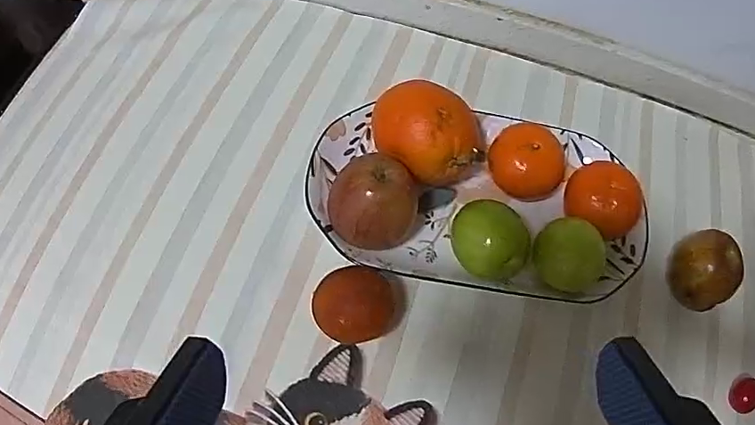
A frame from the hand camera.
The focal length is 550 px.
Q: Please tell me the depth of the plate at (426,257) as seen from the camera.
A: About 40.3 centimeters.
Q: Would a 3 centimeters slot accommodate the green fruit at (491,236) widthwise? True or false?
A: False.
